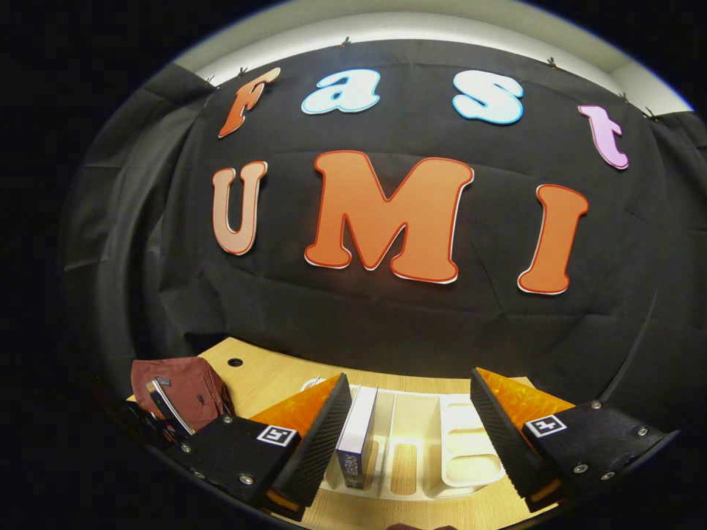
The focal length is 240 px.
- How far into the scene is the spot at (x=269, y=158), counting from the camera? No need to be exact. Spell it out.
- fifty-five centimetres
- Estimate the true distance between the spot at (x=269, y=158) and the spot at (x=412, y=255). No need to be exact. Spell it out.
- forty-seven centimetres
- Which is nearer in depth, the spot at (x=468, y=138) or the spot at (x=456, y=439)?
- the spot at (x=456, y=439)
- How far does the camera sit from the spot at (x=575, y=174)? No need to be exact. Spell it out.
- thirty-three centimetres
